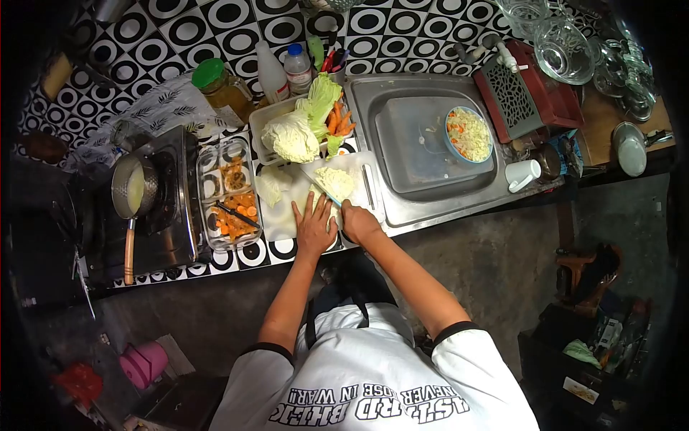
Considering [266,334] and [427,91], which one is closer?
[266,334]

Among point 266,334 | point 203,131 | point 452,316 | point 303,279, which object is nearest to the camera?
point 452,316

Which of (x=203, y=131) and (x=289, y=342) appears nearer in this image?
(x=289, y=342)

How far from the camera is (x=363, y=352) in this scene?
30.9 cm

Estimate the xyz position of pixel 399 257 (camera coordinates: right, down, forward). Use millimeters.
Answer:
(106, 79, 419)

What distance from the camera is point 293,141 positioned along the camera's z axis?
40.7 cm

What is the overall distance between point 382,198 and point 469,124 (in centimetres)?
34.2

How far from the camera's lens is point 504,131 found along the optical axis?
59.2 centimetres

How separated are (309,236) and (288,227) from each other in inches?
3.22

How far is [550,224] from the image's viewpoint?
1.628 meters

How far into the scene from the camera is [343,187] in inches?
22.81

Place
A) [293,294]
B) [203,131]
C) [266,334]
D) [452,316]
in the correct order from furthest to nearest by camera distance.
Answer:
[203,131], [293,294], [266,334], [452,316]

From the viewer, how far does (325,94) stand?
1.509 feet

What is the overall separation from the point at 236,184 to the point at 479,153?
68.7cm

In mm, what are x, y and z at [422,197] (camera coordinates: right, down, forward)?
(249, -62, 689)

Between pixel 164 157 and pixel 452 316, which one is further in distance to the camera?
pixel 164 157

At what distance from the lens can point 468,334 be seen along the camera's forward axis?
0.807ft

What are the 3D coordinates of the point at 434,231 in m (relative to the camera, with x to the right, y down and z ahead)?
(0.639, 0.107, 1.491)

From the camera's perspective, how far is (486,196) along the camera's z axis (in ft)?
2.064

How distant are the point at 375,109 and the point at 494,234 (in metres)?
1.498

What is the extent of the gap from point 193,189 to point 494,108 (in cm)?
102.4

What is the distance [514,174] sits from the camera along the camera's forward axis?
62.7 centimetres

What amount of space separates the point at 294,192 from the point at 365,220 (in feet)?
0.685
